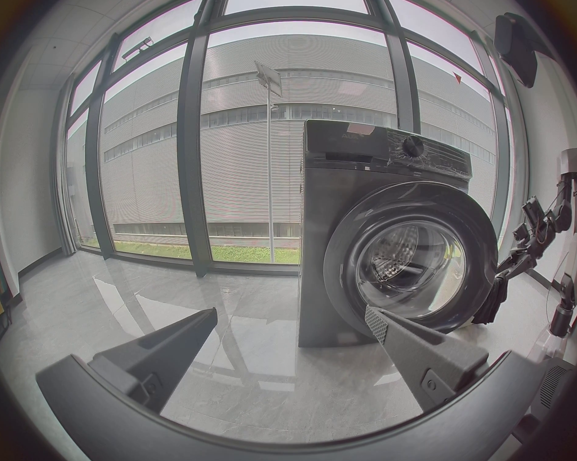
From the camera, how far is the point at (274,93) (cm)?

82.3 centimetres

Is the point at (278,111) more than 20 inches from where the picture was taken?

Yes

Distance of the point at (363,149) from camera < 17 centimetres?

No

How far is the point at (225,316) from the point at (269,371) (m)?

0.390 metres

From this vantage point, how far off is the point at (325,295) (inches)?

18.9 inches

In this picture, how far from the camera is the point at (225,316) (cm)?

76.3 centimetres

